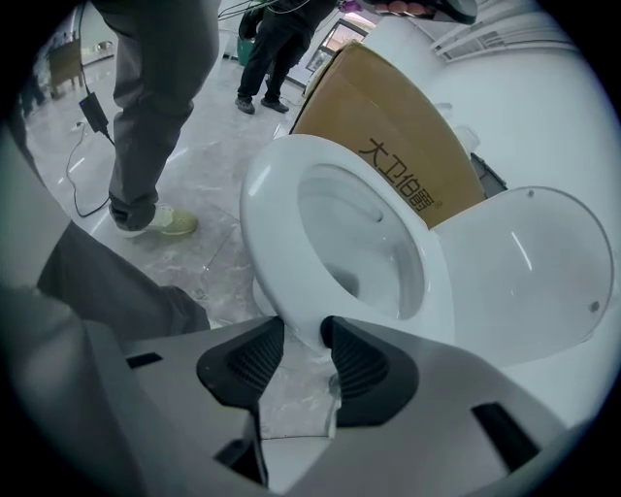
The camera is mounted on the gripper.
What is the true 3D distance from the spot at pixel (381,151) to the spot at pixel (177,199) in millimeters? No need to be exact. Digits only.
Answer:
773
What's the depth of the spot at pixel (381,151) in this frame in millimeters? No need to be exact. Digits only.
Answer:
399
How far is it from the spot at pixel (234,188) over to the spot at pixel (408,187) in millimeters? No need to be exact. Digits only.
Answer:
708
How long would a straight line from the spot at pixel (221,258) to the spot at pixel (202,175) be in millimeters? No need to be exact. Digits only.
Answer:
413
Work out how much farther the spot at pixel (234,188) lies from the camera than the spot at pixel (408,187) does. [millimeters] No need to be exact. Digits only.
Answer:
133
